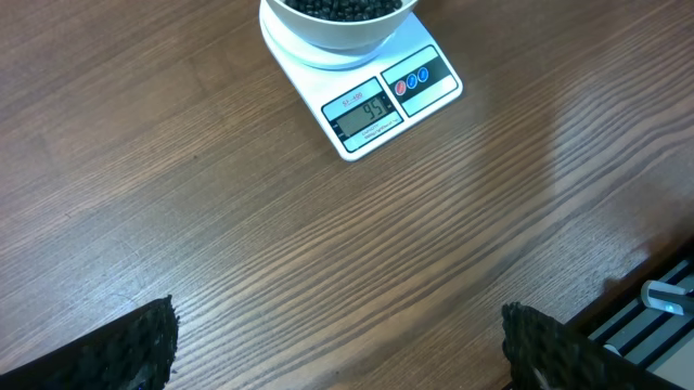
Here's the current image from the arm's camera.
(1) What distance is the scale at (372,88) from the robot's fingertips? In mm, please.
Solution: 296 millimeters
(2) What distance is the white bowl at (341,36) from the robot's fingertips? In mm, please.
Solution: 260 millimeters
